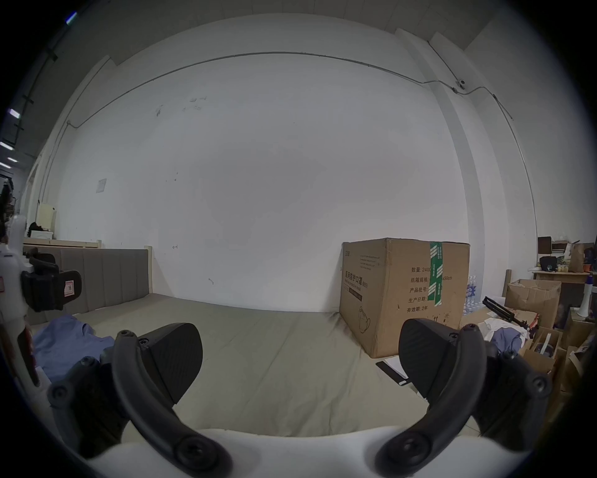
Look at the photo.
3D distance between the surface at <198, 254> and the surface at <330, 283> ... 38.2 inches
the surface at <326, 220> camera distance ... 47.8 inches
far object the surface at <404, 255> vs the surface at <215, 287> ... The surface at <215, 287>
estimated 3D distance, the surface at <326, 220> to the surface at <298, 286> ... 19.4 inches
